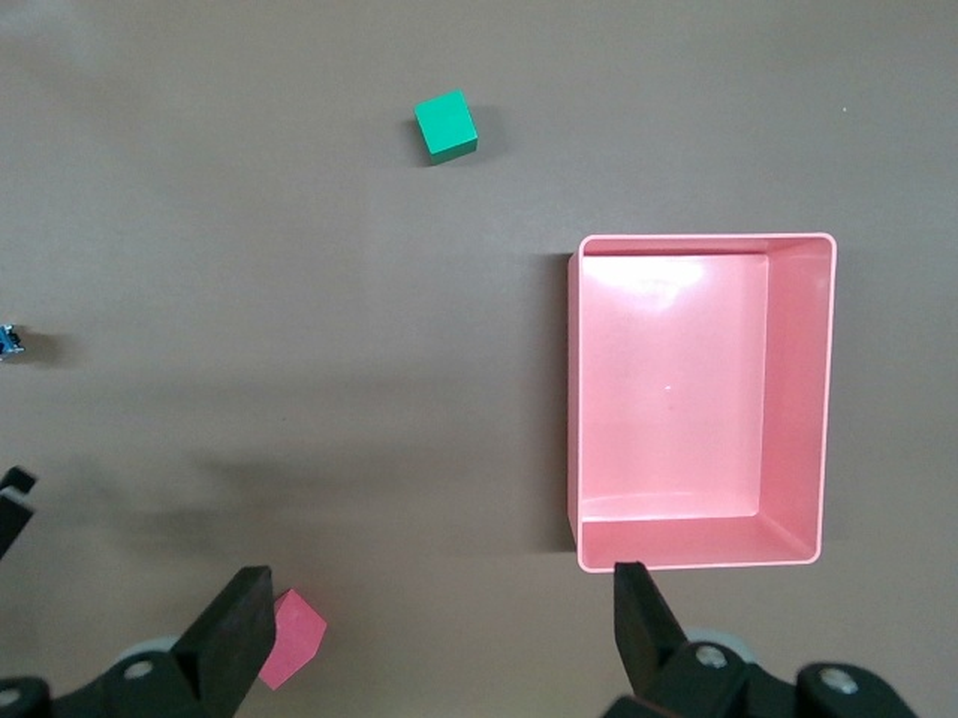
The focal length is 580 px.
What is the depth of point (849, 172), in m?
0.62
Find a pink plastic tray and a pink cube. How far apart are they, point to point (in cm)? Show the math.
Pink plastic tray: pixel (699, 335), depth ≈ 63.7 cm
Pink cube: pixel (301, 627), depth ≈ 61.2 cm
Difference across the image ≈ 53.2 cm
Depth difference = 63.7 - 61.2 = 2.5 cm
Straight-line distance = sqrt(difference across the image^2 + depth difference^2) = sqrt(53.2^2 + 2.5^2) = 53.3 cm
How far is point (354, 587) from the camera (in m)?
0.66
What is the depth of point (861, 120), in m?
0.61
